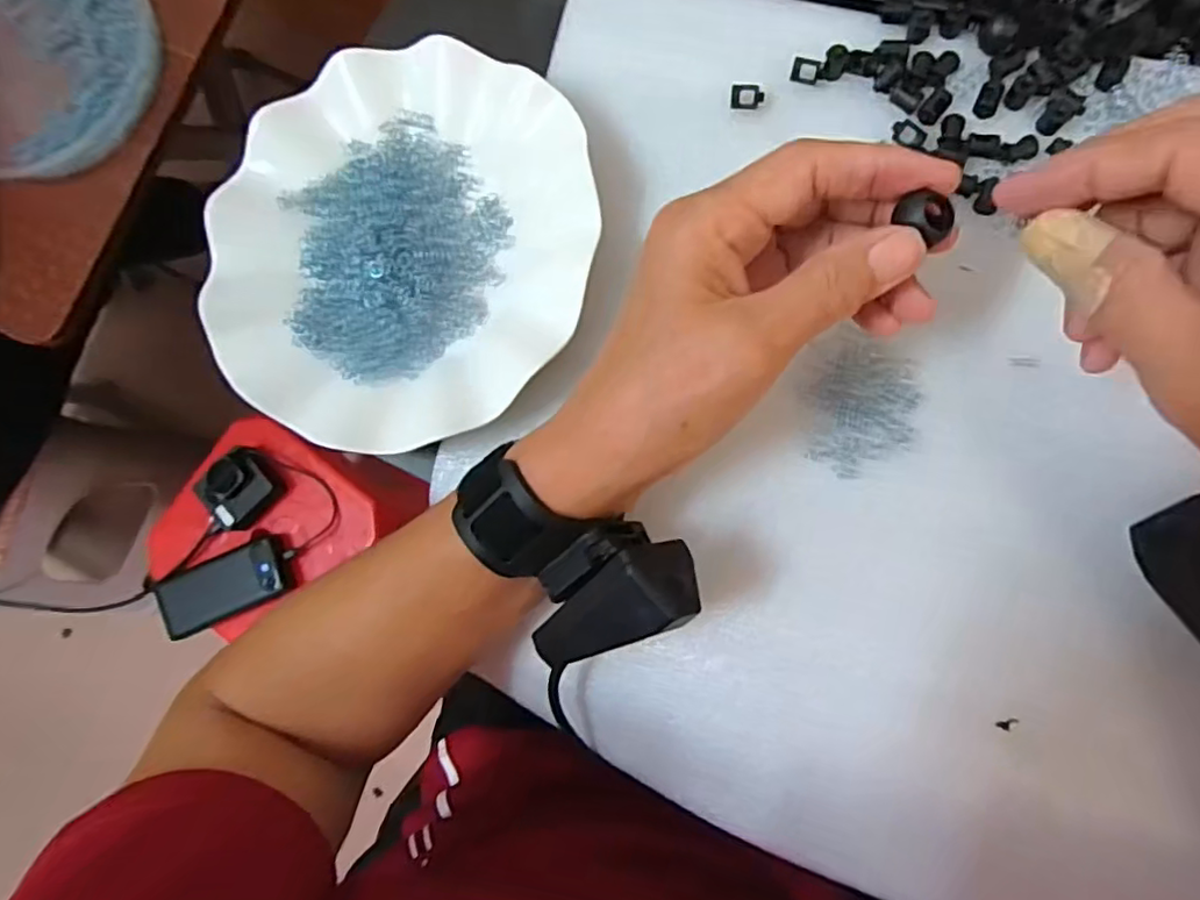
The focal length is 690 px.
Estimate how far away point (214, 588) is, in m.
0.795
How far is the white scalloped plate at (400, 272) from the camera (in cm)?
31.1
